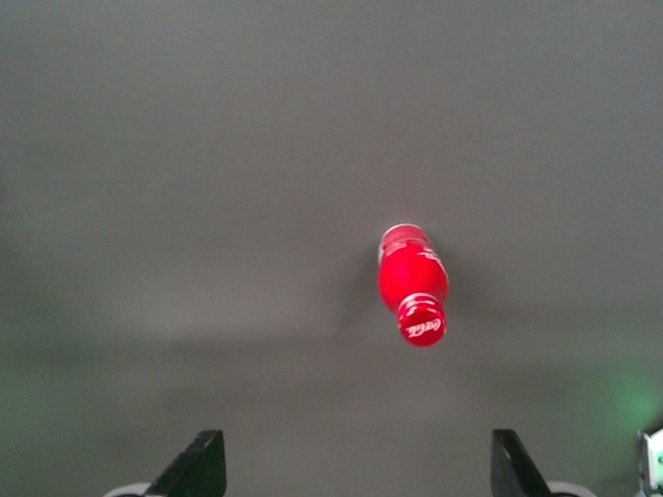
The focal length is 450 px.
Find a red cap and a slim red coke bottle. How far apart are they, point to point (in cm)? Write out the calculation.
Red cap: at (421, 320), depth ≈ 26.2 cm
Slim red coke bottle: at (414, 282), depth ≈ 29.8 cm
Difference across the image ≈ 2.2 cm
Depth difference = 29.8 − 26.2 = 3.6 cm
Straight-line distance = √(difference across the image² + depth difference²) = √(2.2² + 3.6²) = 4.2 cm
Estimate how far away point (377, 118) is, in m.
0.402
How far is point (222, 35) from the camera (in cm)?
37.6
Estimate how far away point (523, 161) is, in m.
0.419
